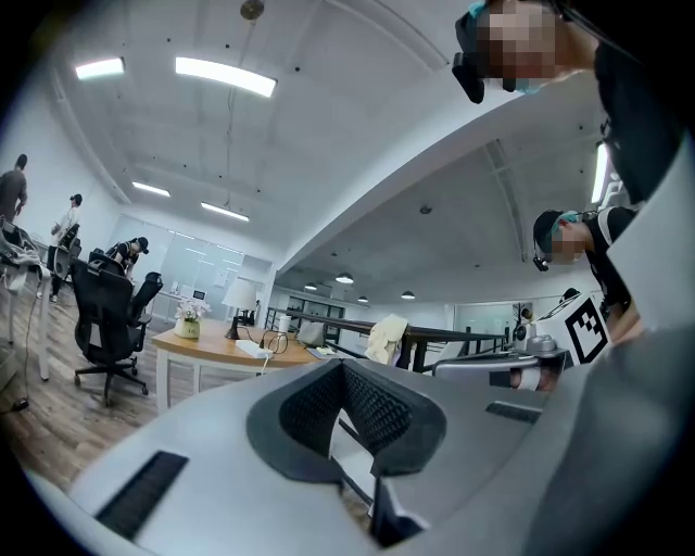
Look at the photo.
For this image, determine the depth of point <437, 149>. roughly 0.88 m
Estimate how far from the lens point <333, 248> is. roughly 4.89 m
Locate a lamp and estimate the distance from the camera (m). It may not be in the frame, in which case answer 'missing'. <237, 295>, 0.84 m
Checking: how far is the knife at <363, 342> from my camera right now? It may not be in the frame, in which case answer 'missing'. missing
